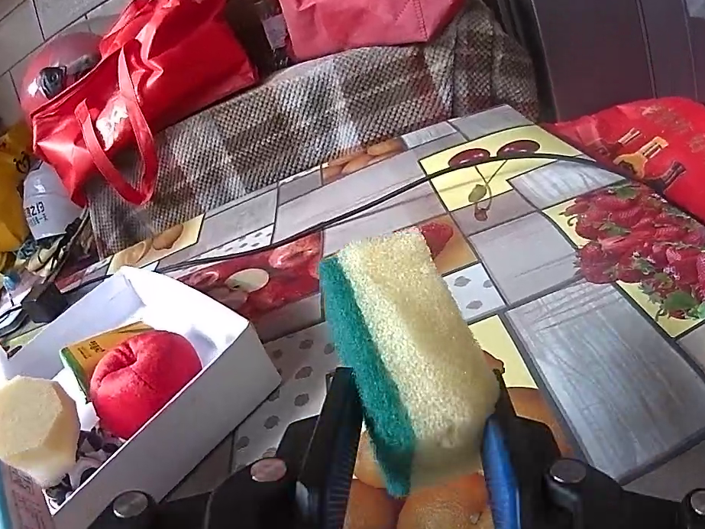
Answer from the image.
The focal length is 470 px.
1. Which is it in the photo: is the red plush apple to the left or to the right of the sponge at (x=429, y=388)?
left
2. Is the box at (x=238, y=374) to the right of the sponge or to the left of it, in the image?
left
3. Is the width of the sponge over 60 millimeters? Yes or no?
no
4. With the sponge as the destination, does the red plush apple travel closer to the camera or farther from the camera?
closer
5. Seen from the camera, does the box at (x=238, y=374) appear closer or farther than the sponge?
farther
